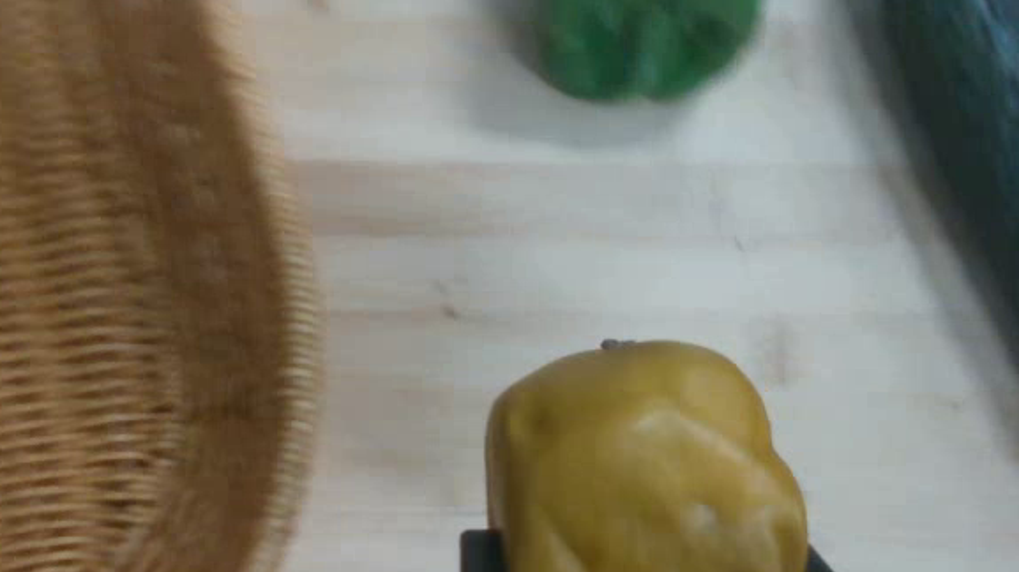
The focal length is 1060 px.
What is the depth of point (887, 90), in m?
0.349
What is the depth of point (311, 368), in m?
0.264
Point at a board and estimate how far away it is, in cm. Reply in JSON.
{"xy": [507, 253], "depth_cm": 34.0}
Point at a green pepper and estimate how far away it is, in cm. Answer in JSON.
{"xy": [645, 29], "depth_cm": 31.4}
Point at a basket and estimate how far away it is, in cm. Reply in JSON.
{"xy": [66, 375], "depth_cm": 31.7}
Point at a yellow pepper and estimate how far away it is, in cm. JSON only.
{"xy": [649, 535], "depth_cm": 14.7}
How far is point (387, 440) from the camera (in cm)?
33.0
